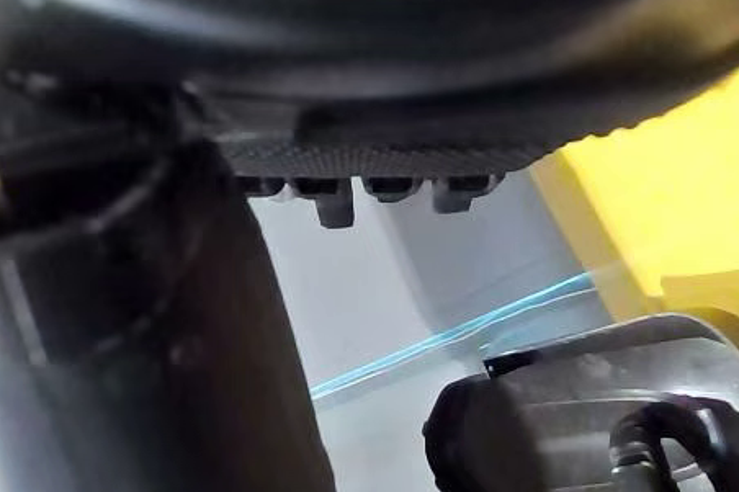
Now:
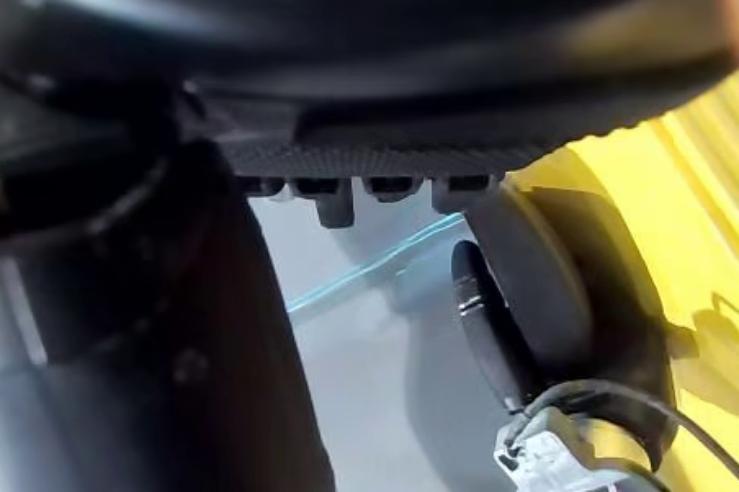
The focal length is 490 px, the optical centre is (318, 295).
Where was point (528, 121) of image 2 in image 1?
on the gripper
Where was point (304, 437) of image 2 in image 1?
on the gripper
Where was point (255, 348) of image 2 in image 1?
on the gripper
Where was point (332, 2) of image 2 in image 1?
on the gripper
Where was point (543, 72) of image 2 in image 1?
on the gripper
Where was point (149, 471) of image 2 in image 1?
on the gripper
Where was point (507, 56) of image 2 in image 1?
on the gripper
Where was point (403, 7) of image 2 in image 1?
on the gripper
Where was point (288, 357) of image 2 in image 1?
on the gripper
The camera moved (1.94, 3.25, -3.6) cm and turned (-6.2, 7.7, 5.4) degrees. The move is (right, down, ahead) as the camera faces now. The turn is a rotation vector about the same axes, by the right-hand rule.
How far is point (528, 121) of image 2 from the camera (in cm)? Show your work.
Same point in image 1: it moves with the camera, so can't triangulate
Estimated depth: about 6.5 cm
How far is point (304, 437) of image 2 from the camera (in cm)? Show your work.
Same point in image 1: it moves with the camera, so can't triangulate
Estimated depth: about 7.4 cm
